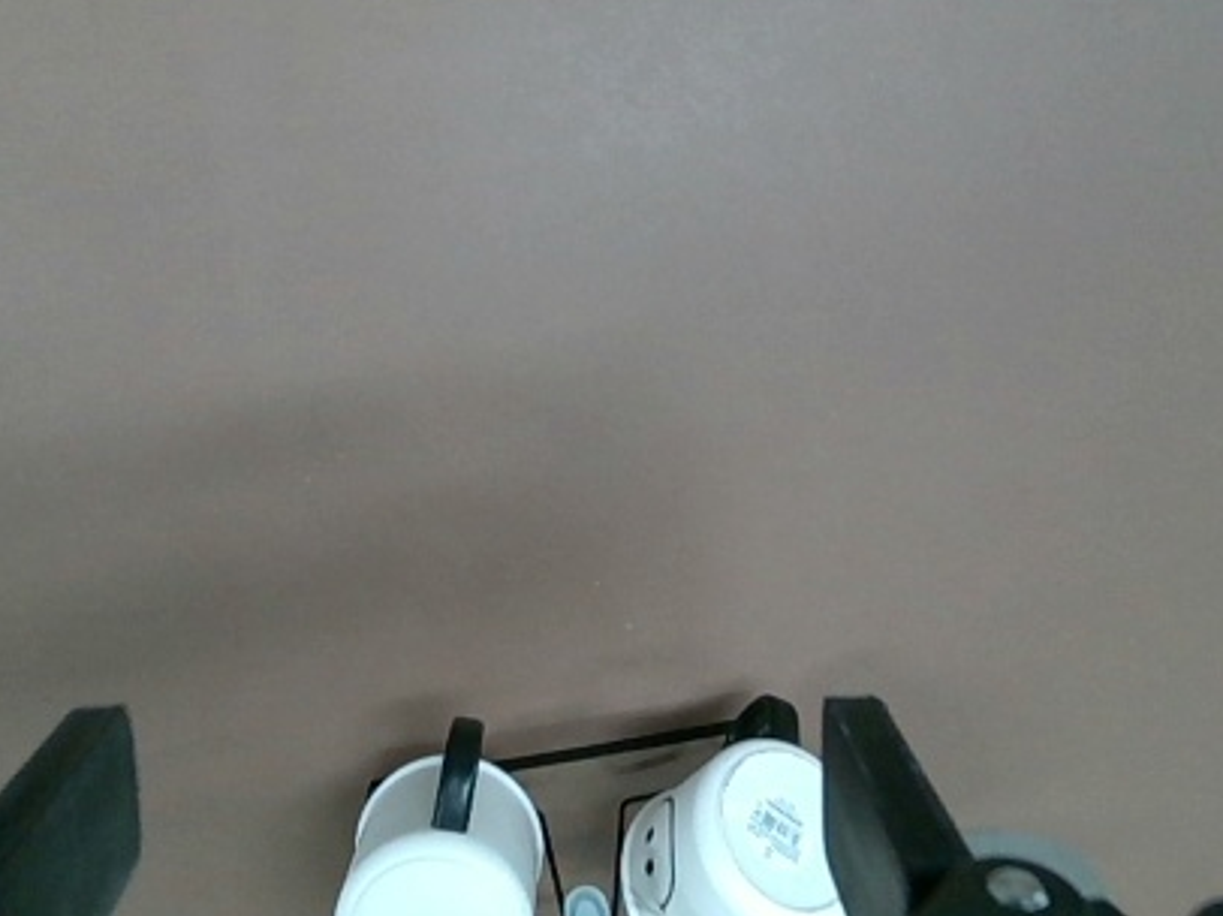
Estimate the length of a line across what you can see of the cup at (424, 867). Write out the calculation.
Actual span ~ 8.6 cm
Edges: (355, 858), (537, 882)
Apparent span = sqrt((537 - 355)**2 + (882 - 858)**2) = 184 px
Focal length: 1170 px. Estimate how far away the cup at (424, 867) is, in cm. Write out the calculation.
Distance = focal length * actual span / apparent span = 1170 * 8.6 / 184 = 54.7 cm
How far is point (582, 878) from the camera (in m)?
0.657
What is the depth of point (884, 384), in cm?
63.4
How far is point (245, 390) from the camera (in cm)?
62.6
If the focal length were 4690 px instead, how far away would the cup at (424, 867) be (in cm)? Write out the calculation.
Distance = focal length * actual span / apparent span = 4690 * 8.6 / 184 = 219.2 cm
